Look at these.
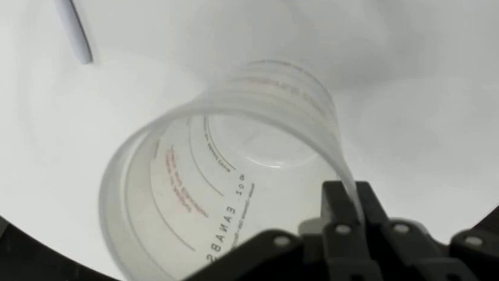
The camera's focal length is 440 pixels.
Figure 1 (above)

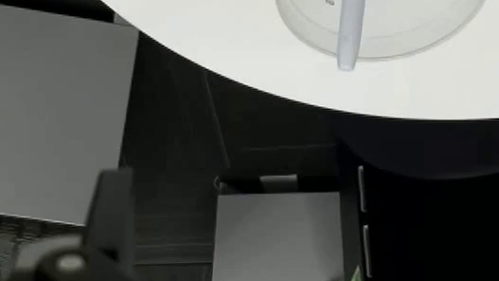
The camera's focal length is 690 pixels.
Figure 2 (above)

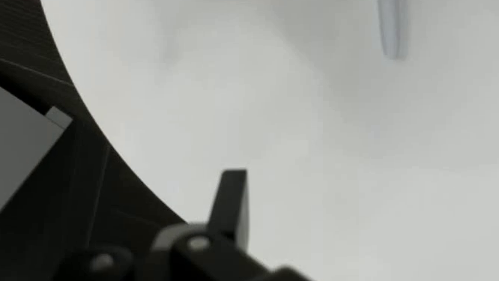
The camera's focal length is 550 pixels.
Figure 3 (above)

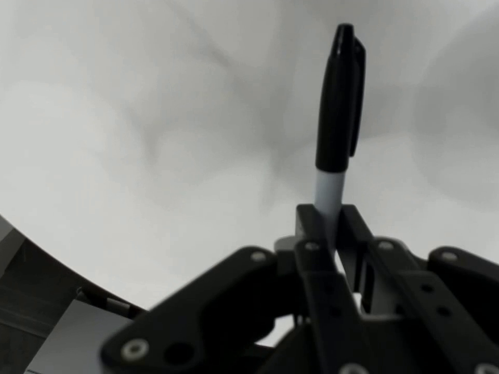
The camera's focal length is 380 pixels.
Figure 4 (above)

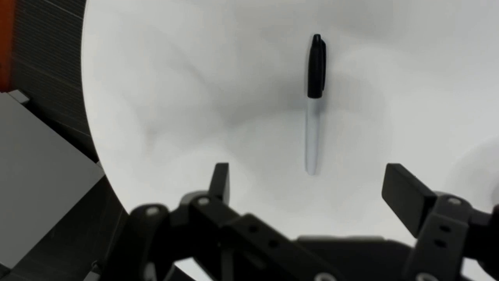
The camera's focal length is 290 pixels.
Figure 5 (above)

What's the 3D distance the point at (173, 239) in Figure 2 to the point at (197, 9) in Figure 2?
73.7 in
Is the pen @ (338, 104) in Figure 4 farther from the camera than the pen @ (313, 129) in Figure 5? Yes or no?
no
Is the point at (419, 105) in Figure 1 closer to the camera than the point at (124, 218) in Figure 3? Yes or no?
yes
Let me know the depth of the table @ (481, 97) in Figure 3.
14.9 in
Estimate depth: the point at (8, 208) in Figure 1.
19.3 in
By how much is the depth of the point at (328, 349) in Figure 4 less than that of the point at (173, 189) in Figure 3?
16.5 in
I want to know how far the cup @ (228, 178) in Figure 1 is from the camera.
9.7 in
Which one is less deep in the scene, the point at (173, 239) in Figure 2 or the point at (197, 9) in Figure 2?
the point at (197, 9) in Figure 2
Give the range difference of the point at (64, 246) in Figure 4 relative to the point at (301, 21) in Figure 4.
6.7 in
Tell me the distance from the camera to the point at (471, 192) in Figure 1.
13.5 in
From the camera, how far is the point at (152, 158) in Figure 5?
13.2 in
